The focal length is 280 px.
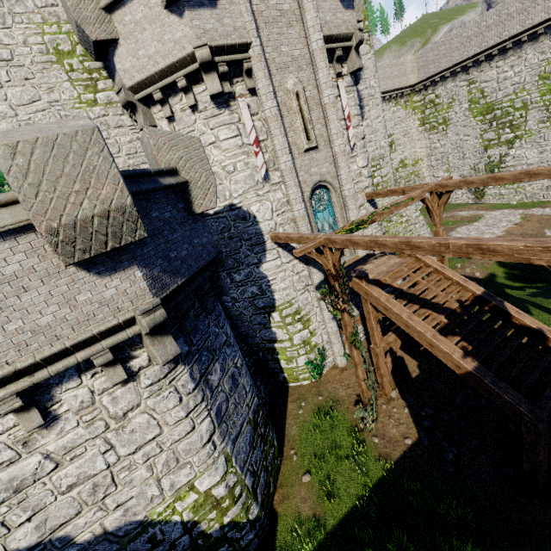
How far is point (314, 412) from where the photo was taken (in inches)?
485

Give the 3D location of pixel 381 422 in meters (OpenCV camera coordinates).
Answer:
(4.21, 5.81, 10.91)

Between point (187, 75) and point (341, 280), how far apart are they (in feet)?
28.5

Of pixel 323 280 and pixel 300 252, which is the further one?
pixel 323 280

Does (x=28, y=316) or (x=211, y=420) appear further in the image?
(x=211, y=420)

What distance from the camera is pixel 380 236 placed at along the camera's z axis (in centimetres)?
688

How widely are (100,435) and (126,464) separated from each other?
0.99 meters

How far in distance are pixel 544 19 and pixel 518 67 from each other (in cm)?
307

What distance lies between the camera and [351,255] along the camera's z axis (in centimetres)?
1388

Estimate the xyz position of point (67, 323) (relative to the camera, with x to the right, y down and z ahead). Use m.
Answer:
(-3.67, 0.84, 4.87)

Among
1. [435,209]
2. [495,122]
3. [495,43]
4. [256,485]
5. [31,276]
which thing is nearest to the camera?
[31,276]

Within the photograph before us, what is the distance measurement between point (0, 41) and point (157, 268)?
11.0 metres

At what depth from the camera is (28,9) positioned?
9578mm

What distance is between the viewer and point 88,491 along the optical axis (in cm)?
587

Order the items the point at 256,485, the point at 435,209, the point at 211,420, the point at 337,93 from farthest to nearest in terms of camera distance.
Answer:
the point at 337,93 → the point at 435,209 → the point at 256,485 → the point at 211,420

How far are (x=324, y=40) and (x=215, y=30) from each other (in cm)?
464

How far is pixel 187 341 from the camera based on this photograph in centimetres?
698

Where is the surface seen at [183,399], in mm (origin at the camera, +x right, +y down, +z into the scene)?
(-2219, 2990, 6668)

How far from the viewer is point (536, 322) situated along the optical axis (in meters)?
8.88

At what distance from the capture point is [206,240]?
25.6ft

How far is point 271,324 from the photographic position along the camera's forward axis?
42.9 feet

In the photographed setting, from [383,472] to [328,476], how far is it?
6.25ft

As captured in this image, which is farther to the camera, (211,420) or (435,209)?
(435,209)
